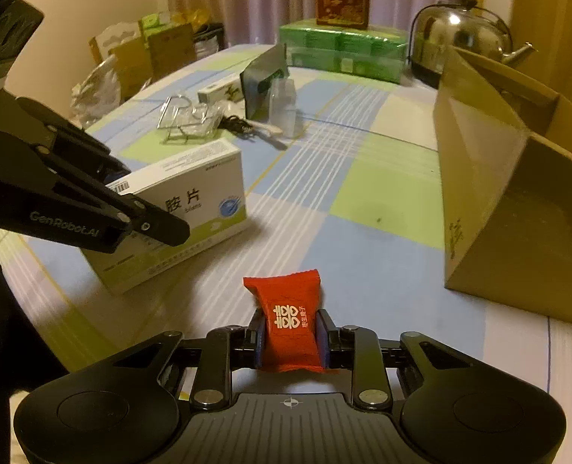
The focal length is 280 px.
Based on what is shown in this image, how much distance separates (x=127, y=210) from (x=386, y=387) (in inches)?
5.21

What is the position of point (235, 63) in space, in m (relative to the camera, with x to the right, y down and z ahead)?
(-0.119, -0.402, 0.577)

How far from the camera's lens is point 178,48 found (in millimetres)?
1118

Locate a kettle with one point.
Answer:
(464, 29)

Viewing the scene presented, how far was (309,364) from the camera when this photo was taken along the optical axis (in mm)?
125

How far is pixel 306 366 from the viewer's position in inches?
4.93

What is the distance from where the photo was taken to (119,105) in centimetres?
101.1

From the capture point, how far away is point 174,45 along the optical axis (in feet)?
3.55

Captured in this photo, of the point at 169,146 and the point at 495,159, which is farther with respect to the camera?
the point at 169,146

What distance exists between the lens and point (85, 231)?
9.5 cm

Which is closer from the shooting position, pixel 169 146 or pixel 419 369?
pixel 419 369

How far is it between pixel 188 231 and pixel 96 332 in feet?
0.34

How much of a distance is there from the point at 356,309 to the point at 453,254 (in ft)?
0.28

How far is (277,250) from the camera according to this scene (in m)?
0.21

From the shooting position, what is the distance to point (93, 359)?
0.15 m

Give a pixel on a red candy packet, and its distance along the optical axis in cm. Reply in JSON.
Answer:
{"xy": [287, 311], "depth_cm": 13.6}

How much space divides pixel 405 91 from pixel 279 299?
1.614 feet

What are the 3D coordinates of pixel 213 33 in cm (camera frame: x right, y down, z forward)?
(-42.4, -116.9, 130.6)

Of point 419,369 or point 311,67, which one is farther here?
point 311,67
